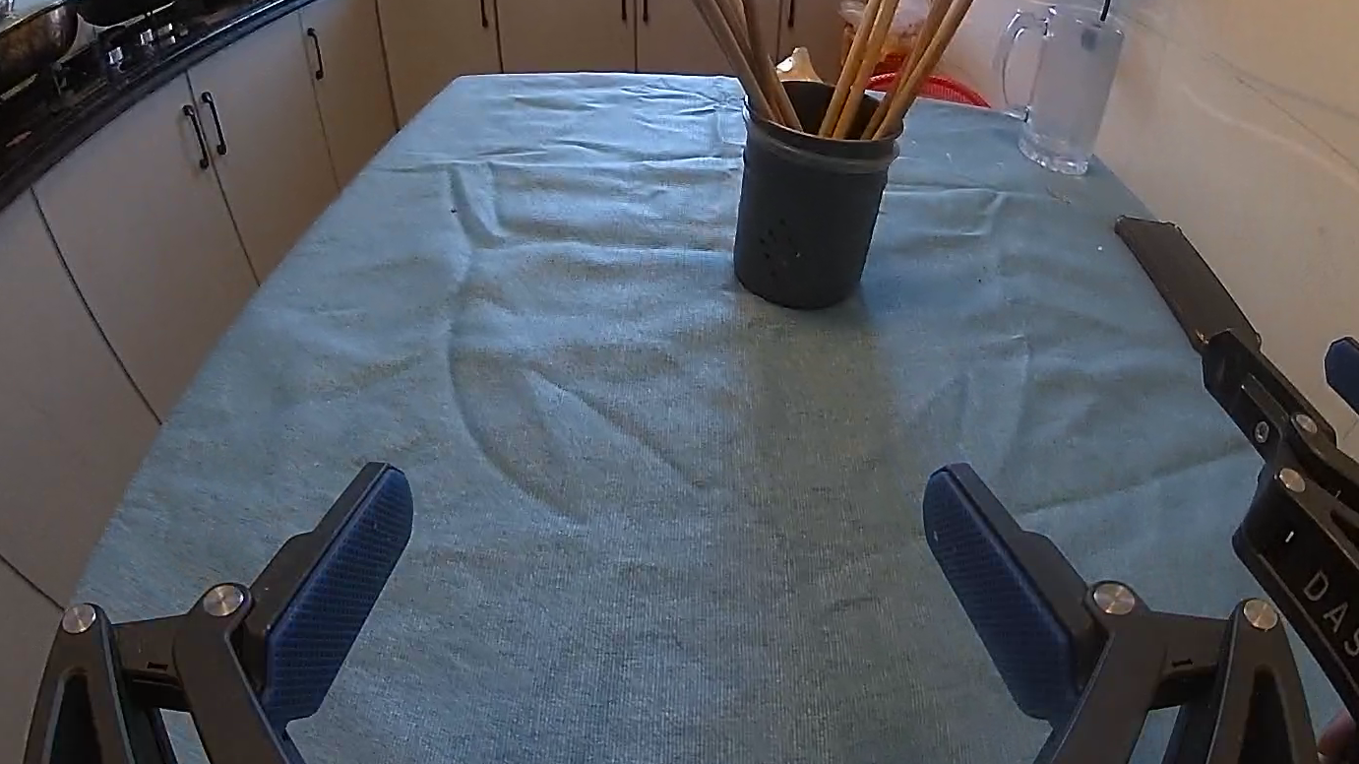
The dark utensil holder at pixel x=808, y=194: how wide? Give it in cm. 7.0 cm
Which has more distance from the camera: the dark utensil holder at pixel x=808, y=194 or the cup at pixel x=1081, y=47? The cup
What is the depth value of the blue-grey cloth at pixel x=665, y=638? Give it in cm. 18.1 cm
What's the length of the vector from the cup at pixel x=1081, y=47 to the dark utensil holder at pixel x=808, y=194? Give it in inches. 15.0 in
